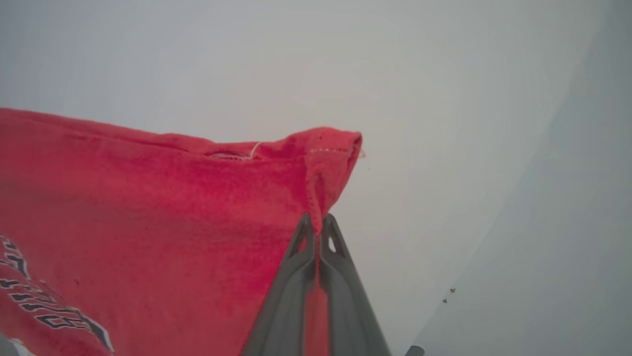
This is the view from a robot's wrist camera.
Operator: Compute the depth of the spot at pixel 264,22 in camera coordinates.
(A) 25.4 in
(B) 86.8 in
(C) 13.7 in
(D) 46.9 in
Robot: (C) 13.7 in
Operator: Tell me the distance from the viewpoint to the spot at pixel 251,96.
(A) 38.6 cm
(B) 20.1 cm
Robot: (A) 38.6 cm
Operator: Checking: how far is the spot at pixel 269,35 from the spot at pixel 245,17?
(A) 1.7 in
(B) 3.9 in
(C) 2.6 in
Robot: (A) 1.7 in
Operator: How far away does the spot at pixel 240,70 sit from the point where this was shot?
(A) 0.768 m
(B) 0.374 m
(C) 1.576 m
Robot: (B) 0.374 m
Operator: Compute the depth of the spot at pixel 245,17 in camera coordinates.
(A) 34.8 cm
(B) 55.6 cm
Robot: (A) 34.8 cm
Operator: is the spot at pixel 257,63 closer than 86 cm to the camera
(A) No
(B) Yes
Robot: (B) Yes
